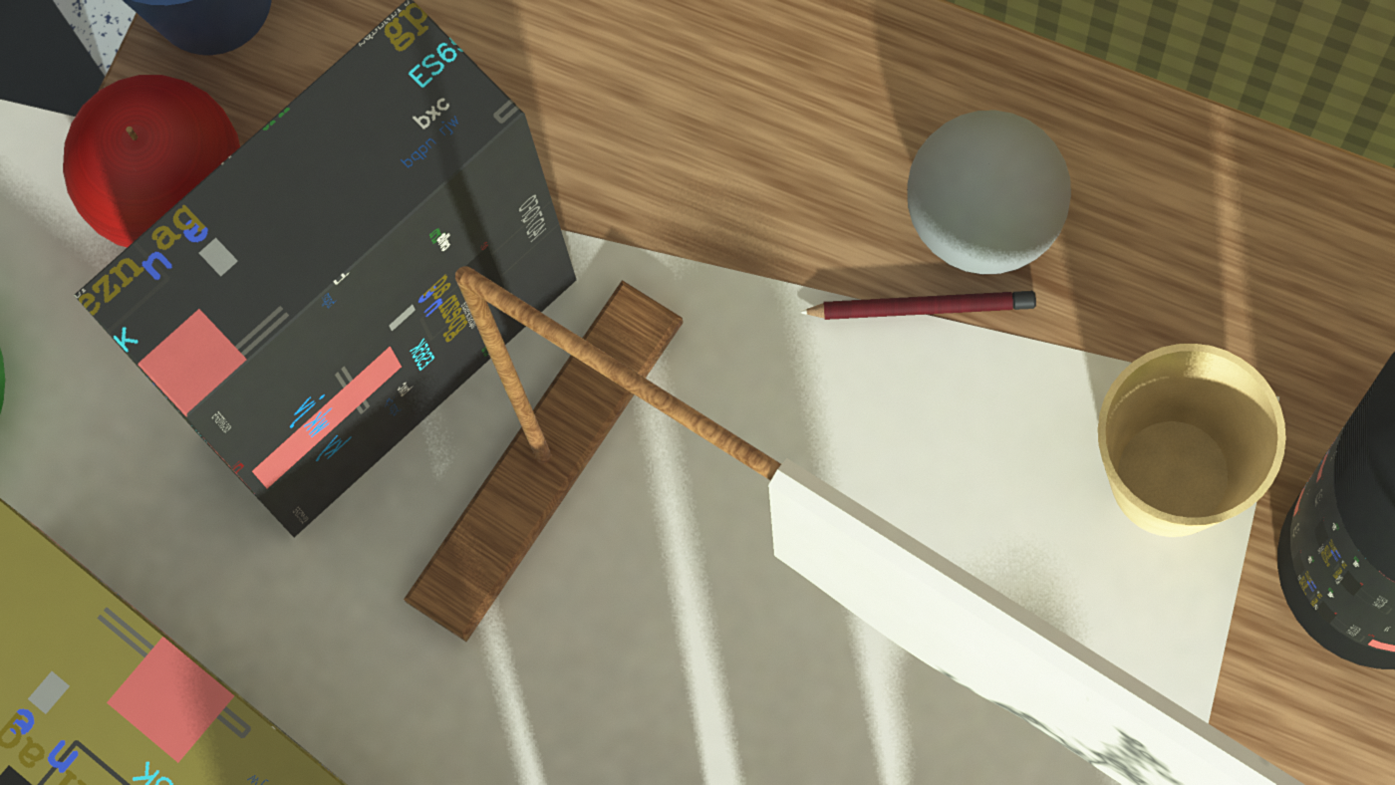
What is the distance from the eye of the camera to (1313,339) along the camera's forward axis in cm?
129.7

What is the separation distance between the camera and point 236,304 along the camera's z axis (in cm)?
109.6

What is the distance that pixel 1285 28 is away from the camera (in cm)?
158.6

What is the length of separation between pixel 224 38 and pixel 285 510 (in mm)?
212

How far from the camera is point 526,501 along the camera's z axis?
4.211 feet

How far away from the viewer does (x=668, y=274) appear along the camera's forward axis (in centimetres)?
131.6

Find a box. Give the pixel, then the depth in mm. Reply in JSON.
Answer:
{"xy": [340, 267], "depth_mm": 1097}

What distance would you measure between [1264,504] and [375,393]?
1.192 feet

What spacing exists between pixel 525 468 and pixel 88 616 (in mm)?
189

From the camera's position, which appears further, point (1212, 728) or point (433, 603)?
point (433, 603)

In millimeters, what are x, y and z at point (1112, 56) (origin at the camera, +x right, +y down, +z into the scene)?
(226, -184, 1718)

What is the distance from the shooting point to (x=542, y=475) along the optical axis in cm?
128.6

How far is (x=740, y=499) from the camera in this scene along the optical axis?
1292mm

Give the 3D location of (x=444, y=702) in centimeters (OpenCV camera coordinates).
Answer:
(-10.2, 12.6, 127.7)

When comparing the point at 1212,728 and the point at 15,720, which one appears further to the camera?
the point at 15,720

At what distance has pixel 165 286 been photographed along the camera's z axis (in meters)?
1.099

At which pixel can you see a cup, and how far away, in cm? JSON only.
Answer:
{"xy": [1190, 438], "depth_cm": 128.4}

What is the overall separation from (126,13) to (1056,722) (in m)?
1.282
